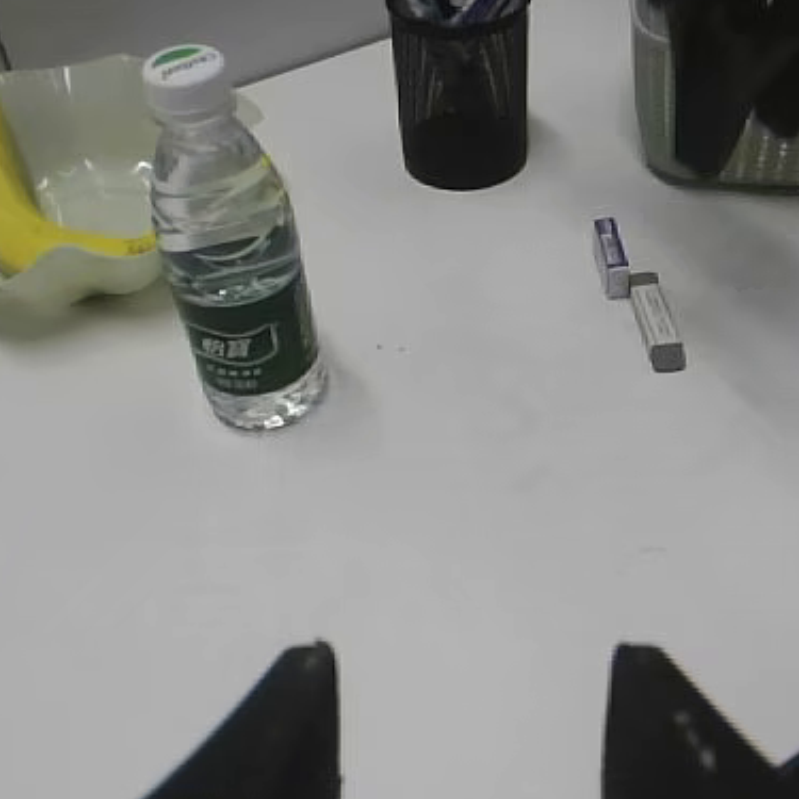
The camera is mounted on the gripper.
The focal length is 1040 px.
Does nudging the bottle @ [220, 201] toward the right edge of the picture mean closing in on the blue-wrapped eraser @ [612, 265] sideways?
yes
If some code reports x(the blue-wrapped eraser) > x(the bottle @ [220, 201]) for this photo, which way across the image, left or right, does its x-axis run?
right
